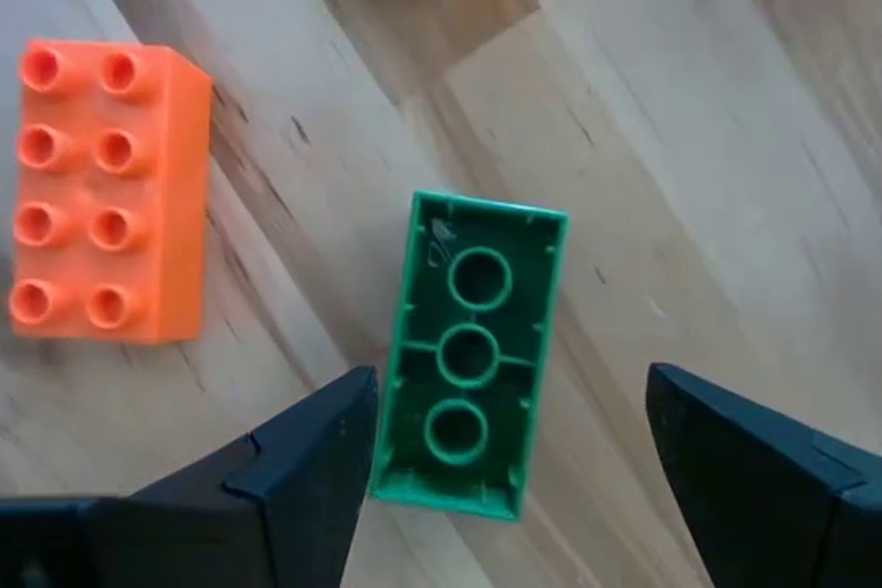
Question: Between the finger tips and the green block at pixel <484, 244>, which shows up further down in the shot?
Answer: The finger tips

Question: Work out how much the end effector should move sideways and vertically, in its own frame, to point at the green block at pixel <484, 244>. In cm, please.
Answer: Left by 0.7 cm, up by 2.6 cm

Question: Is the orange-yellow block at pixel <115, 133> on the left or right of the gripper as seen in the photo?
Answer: Left

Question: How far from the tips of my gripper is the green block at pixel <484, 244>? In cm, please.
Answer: 3.0 cm

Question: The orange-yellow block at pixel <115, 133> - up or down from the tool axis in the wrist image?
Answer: Up

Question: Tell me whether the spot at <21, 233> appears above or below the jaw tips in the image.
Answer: Above

